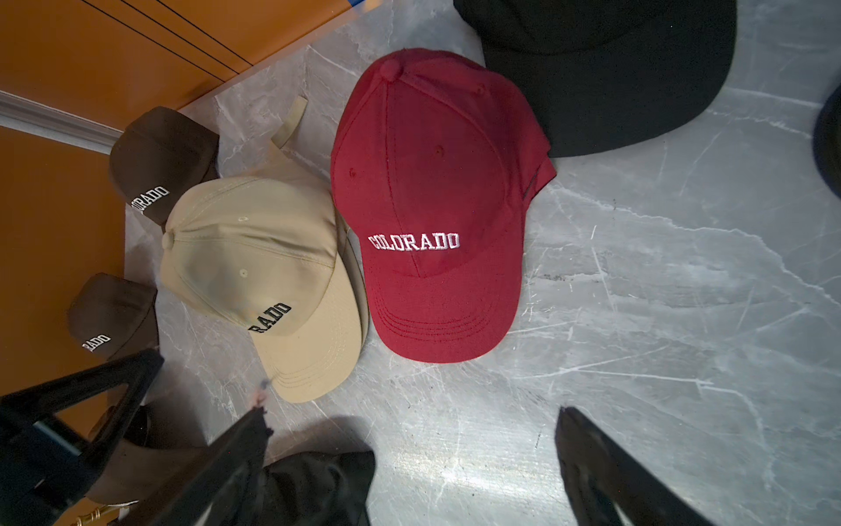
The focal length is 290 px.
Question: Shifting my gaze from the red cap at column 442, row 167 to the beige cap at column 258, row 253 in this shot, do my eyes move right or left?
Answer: Left.

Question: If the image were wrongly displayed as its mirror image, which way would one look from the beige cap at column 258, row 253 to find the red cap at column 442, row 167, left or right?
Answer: Left.

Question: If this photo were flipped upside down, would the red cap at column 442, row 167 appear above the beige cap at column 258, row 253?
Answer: No.

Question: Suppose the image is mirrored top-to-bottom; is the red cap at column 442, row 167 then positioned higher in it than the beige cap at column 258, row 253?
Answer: No.

